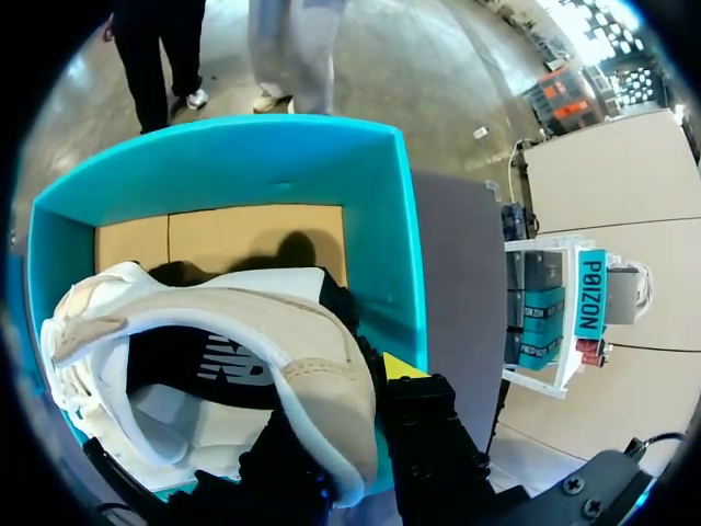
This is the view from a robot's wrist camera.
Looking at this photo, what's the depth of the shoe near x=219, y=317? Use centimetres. About 7.4 cm
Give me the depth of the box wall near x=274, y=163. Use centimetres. About 15.6 cm
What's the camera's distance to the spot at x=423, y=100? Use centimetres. About 131.4 cm
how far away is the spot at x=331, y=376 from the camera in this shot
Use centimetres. About 7.0 cm
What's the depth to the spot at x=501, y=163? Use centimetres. About 161.8 cm
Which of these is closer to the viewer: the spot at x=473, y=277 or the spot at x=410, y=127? The spot at x=473, y=277
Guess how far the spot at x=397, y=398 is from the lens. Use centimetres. About 7.6 cm
